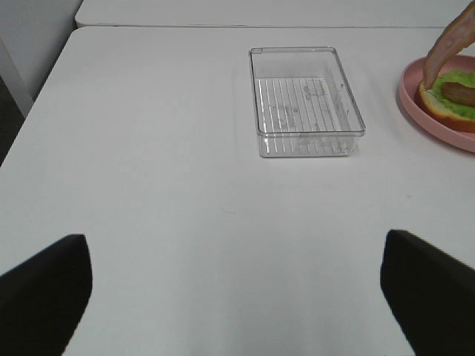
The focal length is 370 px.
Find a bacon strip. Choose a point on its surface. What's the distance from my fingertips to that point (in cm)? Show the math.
Where the fingertips would meet: at (235, 257), depth ~ 12.1 cm
Bacon strip: at (457, 36), depth ~ 44.1 cm
Forward = object depth - fingertip depth = 44.1 - 12.1 = 32.0 cm
Right of the fingertips ~ 26.4 cm
Down from the fingertips ~ -18.1 cm
Straight-line distance = sqrt(forward**2 + right**2 + down**2) = sqrt(32.0**2 + 26.4**2 + (-18.1)**2) = 45.3 cm
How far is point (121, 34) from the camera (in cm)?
66.8
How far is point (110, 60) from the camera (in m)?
0.61
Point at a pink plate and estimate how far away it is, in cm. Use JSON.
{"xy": [462, 140], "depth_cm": 47.2}
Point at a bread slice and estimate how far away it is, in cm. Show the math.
Location: (426, 99)
Opposite edges: (416, 91), (470, 131)
Size in pixels = sqrt((470 - 416)**2 + (131 - 91)**2) = 67 px
Physical size ~ 9.1 cm
Distance = focal length * physical size / size in pixels = 370 * 9.1 / 67 = 50.3 cm
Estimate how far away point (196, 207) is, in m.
0.42
